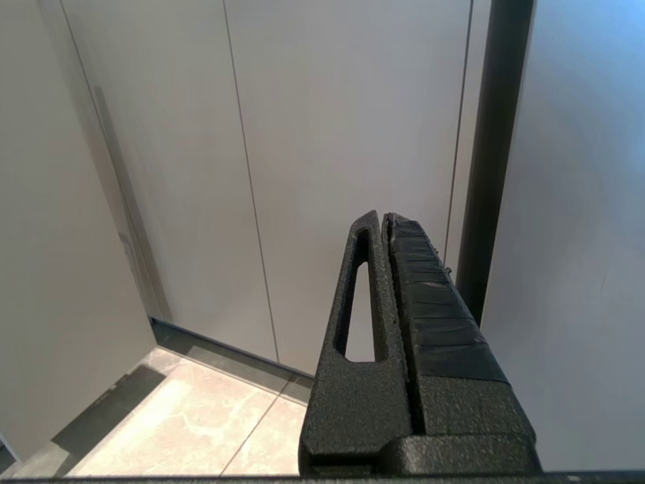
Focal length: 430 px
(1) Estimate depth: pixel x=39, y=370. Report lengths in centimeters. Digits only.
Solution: 75.6
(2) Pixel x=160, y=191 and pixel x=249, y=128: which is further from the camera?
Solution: pixel x=160, y=191
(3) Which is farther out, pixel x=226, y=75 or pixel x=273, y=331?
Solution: pixel x=273, y=331
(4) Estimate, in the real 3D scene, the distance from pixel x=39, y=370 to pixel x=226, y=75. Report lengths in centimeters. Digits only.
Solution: 59.1
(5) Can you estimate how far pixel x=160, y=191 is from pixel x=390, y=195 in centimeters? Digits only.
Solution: 45.9
